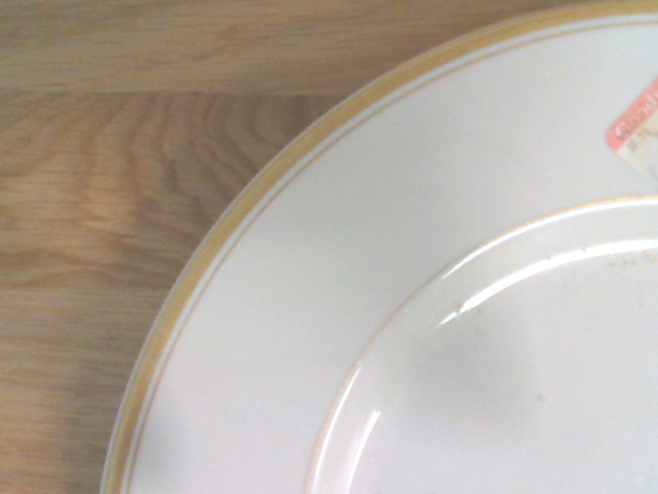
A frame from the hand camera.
the surface at (1, 132) z distance from camera	202 millimeters
the surface at (1, 310) observed depth	200 millimeters
distance the surface at (355, 464) to the surface at (1, 310)	96 millimeters
the surface at (355, 464) distance from lens	186 millimeters
the surface at (154, 31) distance from viewpoint	203 millimeters
sensor-to-surface at (193, 301) distance	176 millimeters
Distance (the surface at (1, 132), the surface at (193, 447))	95 millimeters
the surface at (622, 71) distance from lens	176 millimeters
